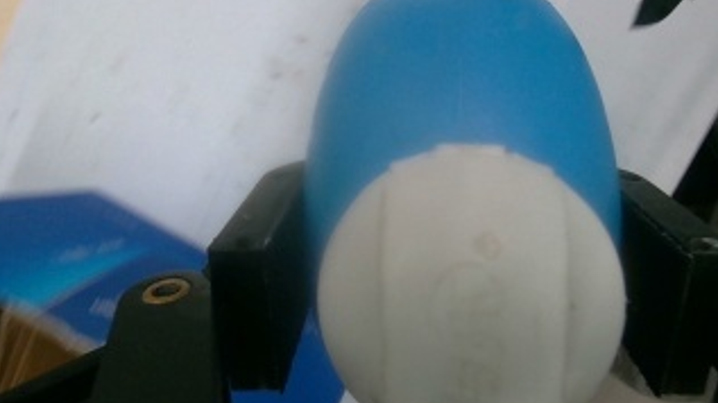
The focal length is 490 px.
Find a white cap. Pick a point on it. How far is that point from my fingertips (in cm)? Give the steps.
Where the fingertips would meet: at (443, 214), depth ~ 11.4 cm
White cap: at (472, 286), depth ~ 5.6 cm
Forward = object depth - fingertip depth = 5.6 - 11.4 = -5.8 cm
Right of the fingertips ~ -0.1 cm
Down from the fingertips ~ 0.5 cm
Total distance = sqrt(forward**2 + right**2 + down**2) = sqrt((-5.8)**2 + (-0.1)**2 + 0.5**2) = 5.8 cm
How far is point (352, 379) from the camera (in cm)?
6.7
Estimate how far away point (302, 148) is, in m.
0.371
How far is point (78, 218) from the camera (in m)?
0.329
